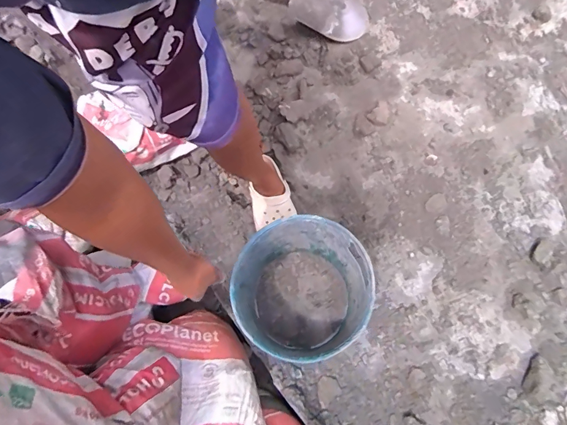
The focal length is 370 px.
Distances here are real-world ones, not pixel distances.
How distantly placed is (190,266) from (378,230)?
2.259 feet

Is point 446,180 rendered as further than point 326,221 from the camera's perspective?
Yes

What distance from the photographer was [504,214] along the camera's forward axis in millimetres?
1108

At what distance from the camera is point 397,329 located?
41.01 inches

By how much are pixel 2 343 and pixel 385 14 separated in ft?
4.65

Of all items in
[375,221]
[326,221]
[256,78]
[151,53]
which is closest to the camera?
[151,53]

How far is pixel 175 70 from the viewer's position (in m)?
0.53

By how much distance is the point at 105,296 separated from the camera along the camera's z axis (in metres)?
0.79

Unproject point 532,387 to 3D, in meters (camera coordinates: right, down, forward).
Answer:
(0.647, 0.454, 0.954)

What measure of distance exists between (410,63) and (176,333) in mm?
1120

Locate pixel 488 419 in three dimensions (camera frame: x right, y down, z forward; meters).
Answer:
(0.533, 0.537, 0.954)

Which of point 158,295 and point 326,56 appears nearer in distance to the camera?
point 158,295

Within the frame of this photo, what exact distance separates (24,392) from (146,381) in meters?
0.21

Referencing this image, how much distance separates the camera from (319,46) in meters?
1.29

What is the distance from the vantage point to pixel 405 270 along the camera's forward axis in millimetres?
1074

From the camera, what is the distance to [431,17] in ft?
4.29

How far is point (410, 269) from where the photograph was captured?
3.519ft

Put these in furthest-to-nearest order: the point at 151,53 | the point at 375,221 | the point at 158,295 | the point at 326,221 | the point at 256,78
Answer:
the point at 256,78 → the point at 375,221 → the point at 158,295 → the point at 326,221 → the point at 151,53

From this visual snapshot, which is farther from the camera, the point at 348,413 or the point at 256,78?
the point at 256,78

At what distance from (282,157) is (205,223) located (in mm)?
319

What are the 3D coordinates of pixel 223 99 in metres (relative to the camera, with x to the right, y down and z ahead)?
(-0.099, -0.185, 0.601)

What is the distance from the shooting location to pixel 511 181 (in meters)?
1.14

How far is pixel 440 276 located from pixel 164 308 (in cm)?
79.5
